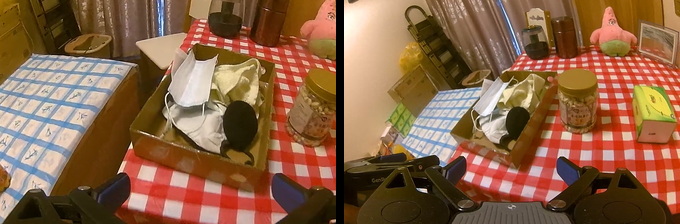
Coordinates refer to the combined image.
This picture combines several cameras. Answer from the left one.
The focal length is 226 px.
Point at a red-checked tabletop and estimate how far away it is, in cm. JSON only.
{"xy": [313, 171], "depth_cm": 38.4}
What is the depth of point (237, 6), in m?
0.692
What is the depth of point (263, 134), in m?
0.401
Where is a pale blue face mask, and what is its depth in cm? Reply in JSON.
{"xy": [192, 80], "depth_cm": 45.9}
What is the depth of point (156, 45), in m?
1.369
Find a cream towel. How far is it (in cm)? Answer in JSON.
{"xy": [237, 80], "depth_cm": 40.4}
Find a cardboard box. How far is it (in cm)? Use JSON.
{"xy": [195, 159], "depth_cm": 33.2}
